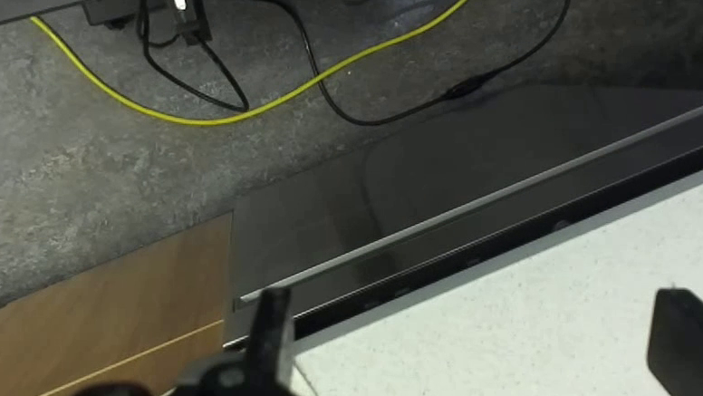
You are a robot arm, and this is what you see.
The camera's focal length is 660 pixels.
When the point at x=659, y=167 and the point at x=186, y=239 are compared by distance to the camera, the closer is the point at x=659, y=167.
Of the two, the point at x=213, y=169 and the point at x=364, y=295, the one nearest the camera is the point at x=364, y=295.
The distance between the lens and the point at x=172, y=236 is 125 cm.
